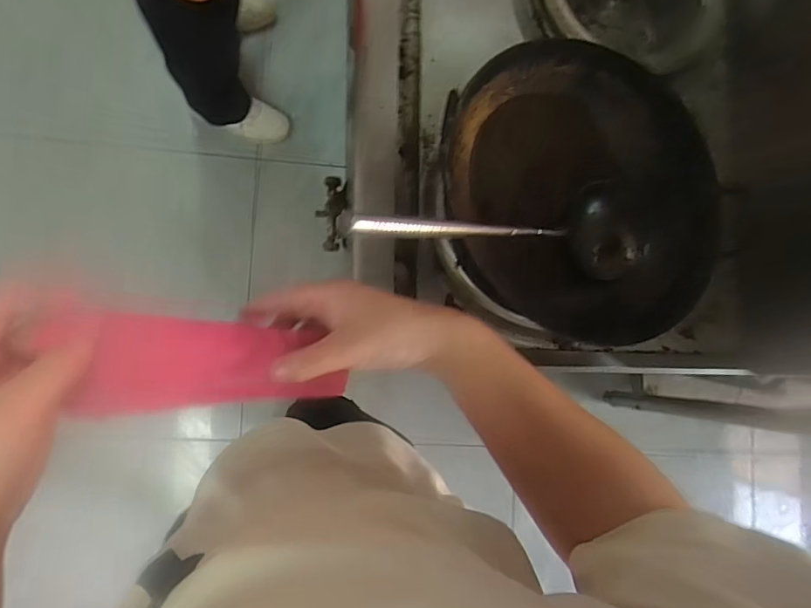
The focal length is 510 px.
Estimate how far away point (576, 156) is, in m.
0.63
